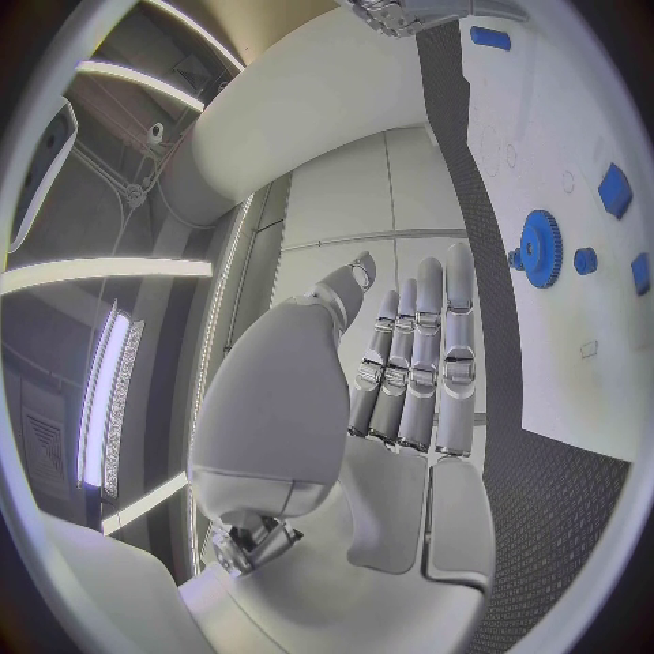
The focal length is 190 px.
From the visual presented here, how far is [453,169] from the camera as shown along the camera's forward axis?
30.5 cm

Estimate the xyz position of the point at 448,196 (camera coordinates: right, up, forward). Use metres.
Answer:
(0.742, 0.663, 0.887)

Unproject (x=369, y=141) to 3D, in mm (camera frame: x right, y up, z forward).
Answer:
(330, 1252, 1192)

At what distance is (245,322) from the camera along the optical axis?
163.8 centimetres

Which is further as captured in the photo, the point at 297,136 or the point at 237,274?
the point at 237,274

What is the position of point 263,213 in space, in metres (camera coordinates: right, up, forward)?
(-0.774, 1.085, 1.892)

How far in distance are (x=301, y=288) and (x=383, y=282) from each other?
0.520 meters

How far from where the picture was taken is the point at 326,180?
4.209 ft

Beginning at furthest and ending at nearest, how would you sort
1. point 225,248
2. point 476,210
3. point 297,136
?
point 225,248
point 297,136
point 476,210

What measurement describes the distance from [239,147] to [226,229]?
0.627 metres

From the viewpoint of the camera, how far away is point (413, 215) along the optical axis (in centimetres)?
96.4

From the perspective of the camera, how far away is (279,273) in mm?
1286

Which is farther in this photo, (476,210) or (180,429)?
(180,429)

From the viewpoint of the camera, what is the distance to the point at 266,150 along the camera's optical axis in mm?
1007

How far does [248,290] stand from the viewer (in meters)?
1.710

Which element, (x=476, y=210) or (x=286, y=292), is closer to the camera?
(x=476, y=210)

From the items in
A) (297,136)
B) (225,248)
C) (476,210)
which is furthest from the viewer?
(225,248)

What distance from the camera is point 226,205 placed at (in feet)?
4.462

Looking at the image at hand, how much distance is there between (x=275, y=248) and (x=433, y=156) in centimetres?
148.4

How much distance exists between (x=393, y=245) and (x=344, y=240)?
0.315m

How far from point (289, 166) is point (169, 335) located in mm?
1492

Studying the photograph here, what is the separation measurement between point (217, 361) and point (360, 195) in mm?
1678

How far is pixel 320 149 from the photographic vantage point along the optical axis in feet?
3.387
